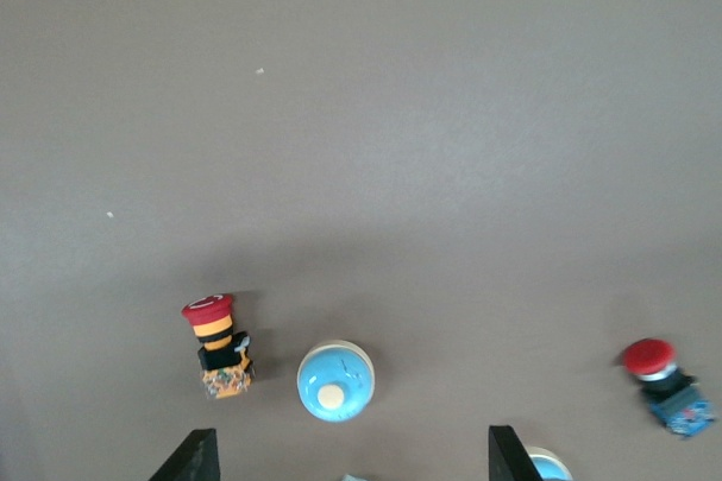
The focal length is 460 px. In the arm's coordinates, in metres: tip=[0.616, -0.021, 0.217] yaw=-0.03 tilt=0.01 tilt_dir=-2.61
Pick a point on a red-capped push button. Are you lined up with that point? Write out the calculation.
Red-capped push button: pixel (648, 355)
Spot straight below the gripper: (370, 307)
Error right in the image ≈ 0.223 m
Error up in the image ≈ -0.038 m
Image right, in the arm's axes = (cos(yaw), sin(yaw)) = (cos(-0.03), sin(-0.03)) = (1.000, -0.030)
Image up, in the arm's axes = (-sin(yaw), cos(yaw)) = (0.030, 1.000)
Move = error right × image right + error up × image up = 0.223 × (1.000, -0.030) + (-0.038) × (0.030, 1.000) = (0.222, -0.045) m
New position = tip + move = (0.616, -0.021) + (0.222, -0.045) = (0.838, -0.066) m
Length of the move = √(0.222² + (-0.045)²) = 0.227 m
Lined up (within 0.02 m)? 0.227 ≥ 0.02, so no
